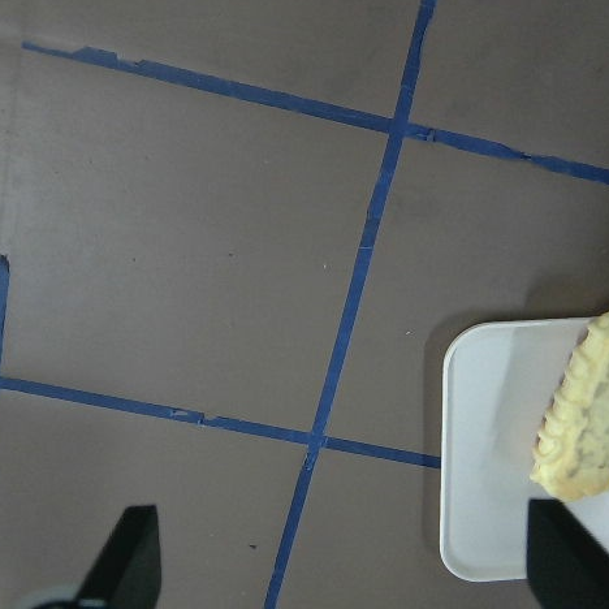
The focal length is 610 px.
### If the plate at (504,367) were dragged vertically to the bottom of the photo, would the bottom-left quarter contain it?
No

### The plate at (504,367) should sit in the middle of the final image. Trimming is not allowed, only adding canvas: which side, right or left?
Right

